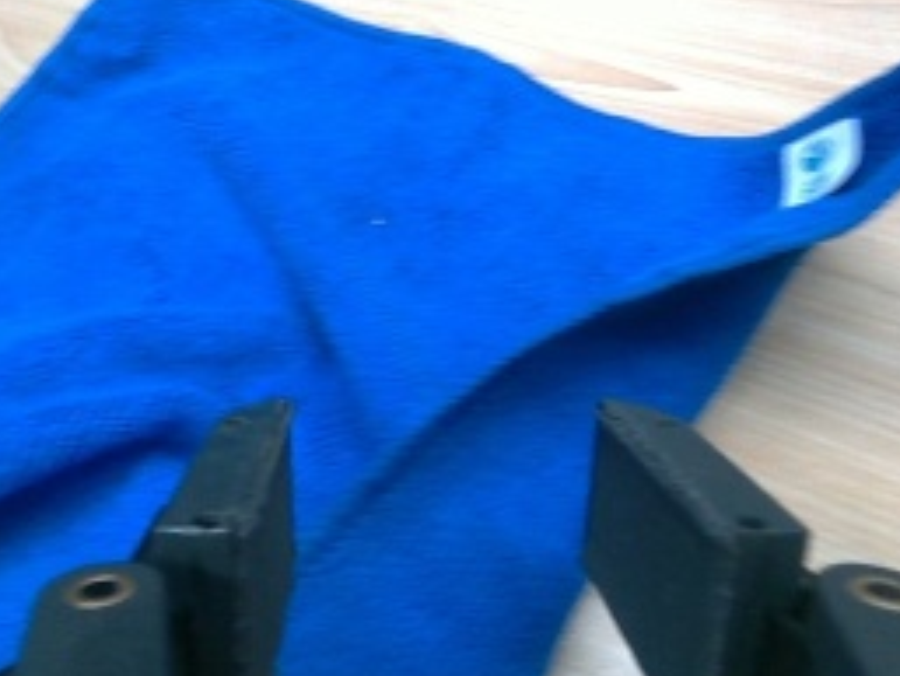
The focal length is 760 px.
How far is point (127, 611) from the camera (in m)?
0.065
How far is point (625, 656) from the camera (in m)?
0.138
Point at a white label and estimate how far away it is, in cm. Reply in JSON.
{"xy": [817, 159], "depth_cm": 18.3}
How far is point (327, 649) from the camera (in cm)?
14.2
